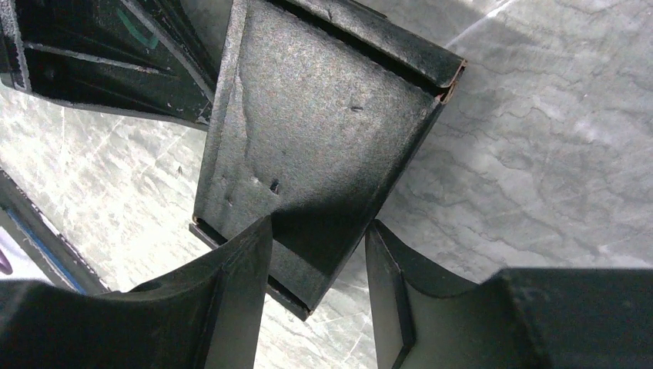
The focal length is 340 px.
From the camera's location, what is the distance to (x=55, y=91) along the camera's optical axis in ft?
0.44

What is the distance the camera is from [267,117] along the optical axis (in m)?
0.13

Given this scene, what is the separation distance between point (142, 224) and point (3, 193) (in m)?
0.28

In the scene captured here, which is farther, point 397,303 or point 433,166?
point 433,166

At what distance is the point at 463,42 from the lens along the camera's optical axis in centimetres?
11.0

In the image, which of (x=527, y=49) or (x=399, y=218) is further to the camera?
(x=399, y=218)

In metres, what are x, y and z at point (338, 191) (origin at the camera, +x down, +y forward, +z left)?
(0.003, 0.127, -0.002)

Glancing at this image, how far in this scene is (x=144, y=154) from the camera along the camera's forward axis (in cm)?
22.3

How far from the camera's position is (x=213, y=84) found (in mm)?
146

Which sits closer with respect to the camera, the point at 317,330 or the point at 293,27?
the point at 293,27

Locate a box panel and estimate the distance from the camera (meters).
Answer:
(316, 123), 0.121 meters

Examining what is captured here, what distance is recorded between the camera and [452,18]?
0.357 feet

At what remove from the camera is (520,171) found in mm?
116

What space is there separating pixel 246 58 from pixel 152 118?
0.06 meters

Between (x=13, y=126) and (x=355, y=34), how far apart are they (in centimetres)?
37.4

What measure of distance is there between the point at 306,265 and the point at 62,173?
11.02 inches

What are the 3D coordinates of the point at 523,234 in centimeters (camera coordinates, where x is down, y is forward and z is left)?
(1.9, 12.3, -7.1)

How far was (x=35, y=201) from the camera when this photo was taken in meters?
0.36
